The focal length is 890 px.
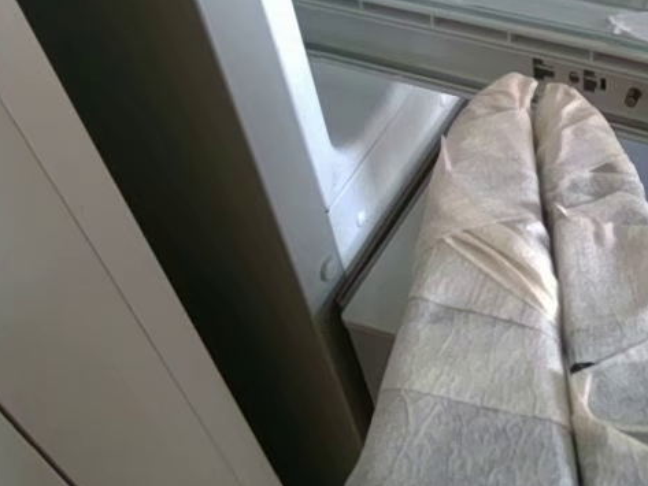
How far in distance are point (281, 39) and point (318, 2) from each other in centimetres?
5.1

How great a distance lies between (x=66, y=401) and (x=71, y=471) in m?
0.027

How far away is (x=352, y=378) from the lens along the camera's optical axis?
16.20 inches

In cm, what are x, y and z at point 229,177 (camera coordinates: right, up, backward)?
(-3.0, 2.3, -31.1)

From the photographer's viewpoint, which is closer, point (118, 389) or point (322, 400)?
point (118, 389)

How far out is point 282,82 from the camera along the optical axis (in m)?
0.305

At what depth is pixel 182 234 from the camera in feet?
1.126

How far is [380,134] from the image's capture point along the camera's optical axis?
382 mm

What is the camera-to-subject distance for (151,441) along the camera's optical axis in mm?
337

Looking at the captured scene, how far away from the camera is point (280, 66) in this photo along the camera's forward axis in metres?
0.300

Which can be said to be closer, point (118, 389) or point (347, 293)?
point (118, 389)

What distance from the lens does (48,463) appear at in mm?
296

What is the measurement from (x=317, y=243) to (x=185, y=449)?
0.093 meters

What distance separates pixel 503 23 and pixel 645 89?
5.4cm

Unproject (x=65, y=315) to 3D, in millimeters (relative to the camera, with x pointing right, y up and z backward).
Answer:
(-74, -21, -279)

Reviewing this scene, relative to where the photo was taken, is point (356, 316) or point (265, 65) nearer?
point (265, 65)

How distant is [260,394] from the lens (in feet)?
1.408

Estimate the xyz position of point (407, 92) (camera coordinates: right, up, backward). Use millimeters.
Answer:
(38, 67, -392)

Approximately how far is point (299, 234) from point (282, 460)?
0.595 ft

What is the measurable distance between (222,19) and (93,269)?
3.34 inches

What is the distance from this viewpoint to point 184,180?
1.039 ft
